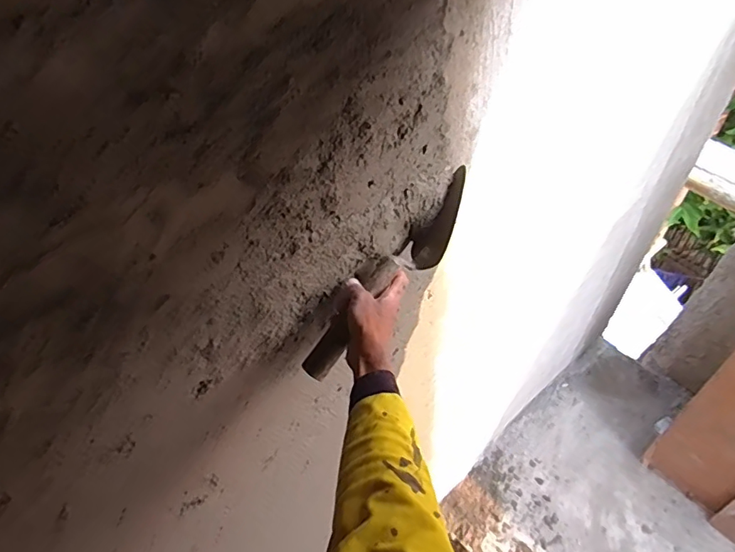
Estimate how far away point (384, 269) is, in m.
0.628
